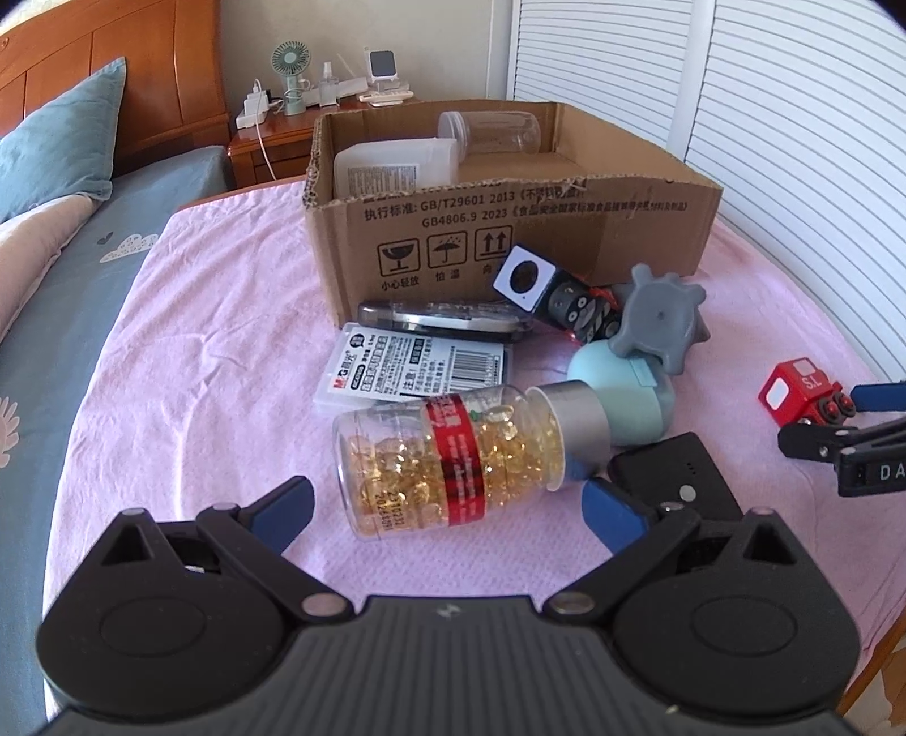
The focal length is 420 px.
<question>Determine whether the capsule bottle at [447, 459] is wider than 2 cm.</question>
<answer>Yep.</answer>
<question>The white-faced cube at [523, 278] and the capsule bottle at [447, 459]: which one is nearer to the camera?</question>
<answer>The capsule bottle.</answer>
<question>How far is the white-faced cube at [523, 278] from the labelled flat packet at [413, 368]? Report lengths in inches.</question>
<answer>About 2.8 in.</answer>
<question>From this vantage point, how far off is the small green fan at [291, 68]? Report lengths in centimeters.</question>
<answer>About 78.5 cm.</answer>
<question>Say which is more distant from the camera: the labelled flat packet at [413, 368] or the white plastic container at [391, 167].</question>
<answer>The white plastic container.</answer>
